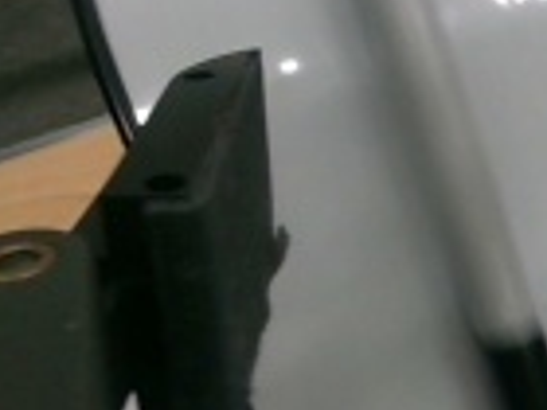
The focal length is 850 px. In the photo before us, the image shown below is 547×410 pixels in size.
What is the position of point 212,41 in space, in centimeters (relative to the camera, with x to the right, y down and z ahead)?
(-0.9, -2.5, 13.4)

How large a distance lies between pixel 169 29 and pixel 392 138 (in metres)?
0.038

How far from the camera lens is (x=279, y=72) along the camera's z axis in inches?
5.28

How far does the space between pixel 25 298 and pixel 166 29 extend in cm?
6.6

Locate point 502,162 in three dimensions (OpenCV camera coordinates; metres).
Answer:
(0.038, -0.007, 0.135)

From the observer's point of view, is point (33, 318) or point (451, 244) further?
point (451, 244)

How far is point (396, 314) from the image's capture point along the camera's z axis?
135 millimetres

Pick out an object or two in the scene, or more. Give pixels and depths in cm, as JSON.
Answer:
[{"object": "marker", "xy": [451, 208], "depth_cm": 13.3}]

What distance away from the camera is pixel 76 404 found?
0.065 m

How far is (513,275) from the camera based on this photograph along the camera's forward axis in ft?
0.431

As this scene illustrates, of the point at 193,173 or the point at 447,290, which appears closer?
the point at 193,173

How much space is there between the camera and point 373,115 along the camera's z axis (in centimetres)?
13.4

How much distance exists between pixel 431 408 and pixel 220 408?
2.21 inches

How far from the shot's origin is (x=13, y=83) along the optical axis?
1.380 m

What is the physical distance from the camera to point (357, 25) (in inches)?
5.29

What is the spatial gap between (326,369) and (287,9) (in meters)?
0.057

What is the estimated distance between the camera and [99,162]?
0.411 metres
